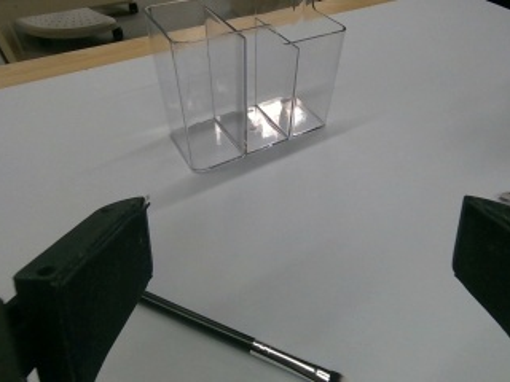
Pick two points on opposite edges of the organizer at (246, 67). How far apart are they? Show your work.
Actual size ≈ 13.1 cm
Edges: (162, 91), (338, 56)
Apparent size = √((338 - 162)² + (91 - 56)²) = 179 px
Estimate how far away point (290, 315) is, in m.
0.191
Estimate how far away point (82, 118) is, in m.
0.304
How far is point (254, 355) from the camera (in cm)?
17.5
